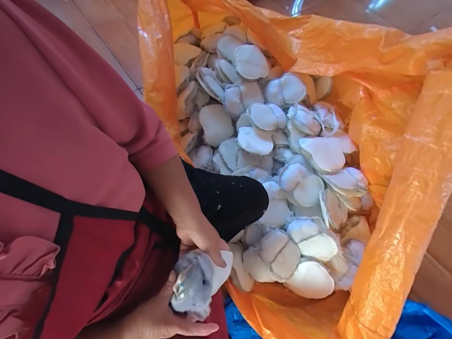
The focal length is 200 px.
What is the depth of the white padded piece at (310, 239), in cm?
75.1
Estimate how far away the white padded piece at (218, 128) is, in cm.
89.4
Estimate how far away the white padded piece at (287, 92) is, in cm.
90.6
